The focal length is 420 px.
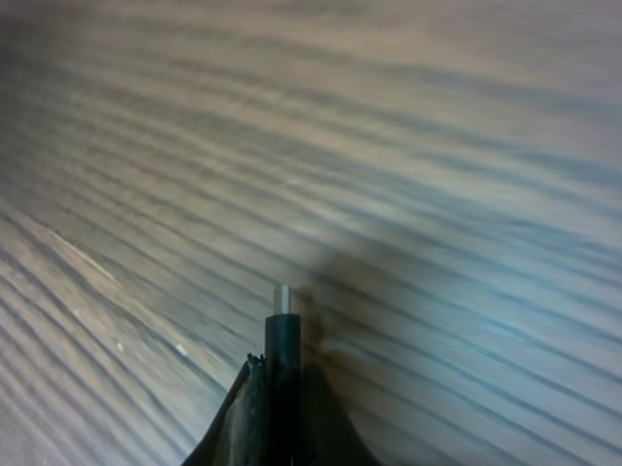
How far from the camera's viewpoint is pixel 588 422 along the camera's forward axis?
0.10 m

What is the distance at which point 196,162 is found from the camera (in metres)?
0.13

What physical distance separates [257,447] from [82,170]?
4.59 inches

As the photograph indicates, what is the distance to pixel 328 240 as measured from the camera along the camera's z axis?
0.12m

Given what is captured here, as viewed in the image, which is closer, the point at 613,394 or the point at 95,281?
the point at 613,394

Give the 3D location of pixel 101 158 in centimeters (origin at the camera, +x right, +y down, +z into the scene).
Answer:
(-7.0, -2.5, 13.8)

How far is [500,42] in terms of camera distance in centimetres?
12.7

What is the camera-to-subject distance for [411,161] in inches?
4.81

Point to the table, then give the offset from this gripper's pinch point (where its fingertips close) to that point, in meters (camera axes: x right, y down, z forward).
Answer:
(507,155), offset (0.058, -0.056, 0.024)

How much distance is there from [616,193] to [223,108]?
11.5 cm

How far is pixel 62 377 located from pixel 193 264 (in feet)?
0.17

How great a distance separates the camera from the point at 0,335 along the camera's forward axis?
128 millimetres

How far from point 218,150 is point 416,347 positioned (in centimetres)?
8.3

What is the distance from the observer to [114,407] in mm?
117

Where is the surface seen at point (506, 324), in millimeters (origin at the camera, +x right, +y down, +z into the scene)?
(49, 23, 108)

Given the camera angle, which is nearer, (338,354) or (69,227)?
(338,354)

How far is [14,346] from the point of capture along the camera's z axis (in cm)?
12.6

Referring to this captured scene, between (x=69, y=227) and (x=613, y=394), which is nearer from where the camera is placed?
(x=613, y=394)
